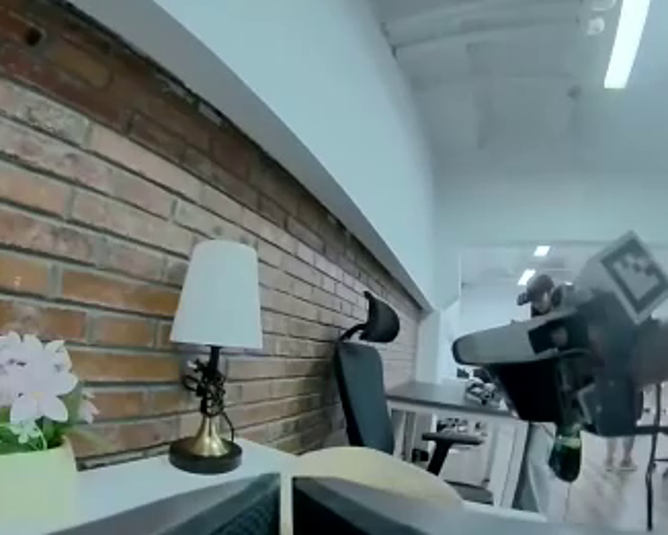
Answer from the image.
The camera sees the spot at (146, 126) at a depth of 48.7 centimetres.
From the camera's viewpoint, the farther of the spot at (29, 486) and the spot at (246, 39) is the spot at (246, 39).
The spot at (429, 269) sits 269.3 centimetres from the camera.
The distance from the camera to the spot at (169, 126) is 53.4 centimetres.
